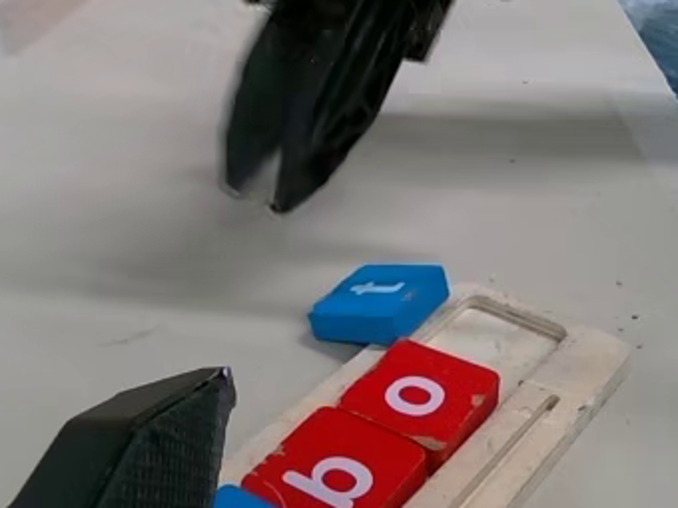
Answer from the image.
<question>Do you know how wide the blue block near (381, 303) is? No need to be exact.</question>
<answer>I'd put it at 4 centimeters.</answer>
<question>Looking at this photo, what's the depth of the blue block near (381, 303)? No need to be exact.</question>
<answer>The blue block near (381, 303) sits about 22 centimeters away.</answer>
